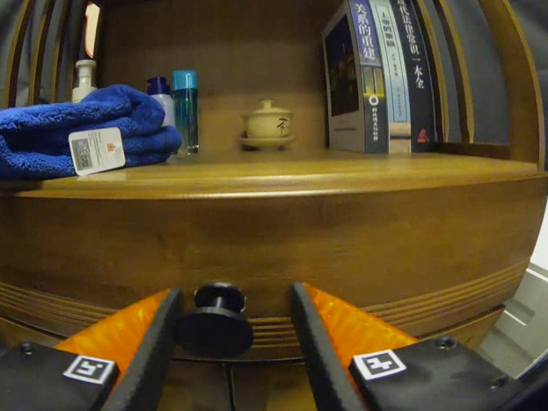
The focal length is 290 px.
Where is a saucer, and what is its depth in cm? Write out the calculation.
Pixel: (261, 143)
Endpoints: (241, 143), (292, 141)
Apparent size = √((292 − 241)² + (143 − 141)²) = 51 px
Real size ≈ 7.8 cm
Distance = focal length × real size ÷ apparent size = 290 × 7.8 ÷ 51 = 44.4 cm
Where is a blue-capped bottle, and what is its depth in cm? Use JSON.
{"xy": [183, 75], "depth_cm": 40.3}
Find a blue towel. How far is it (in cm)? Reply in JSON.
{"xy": [19, 143], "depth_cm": 14.9}
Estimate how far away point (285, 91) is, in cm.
50.5
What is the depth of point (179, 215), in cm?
15.6
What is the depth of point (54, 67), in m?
0.347
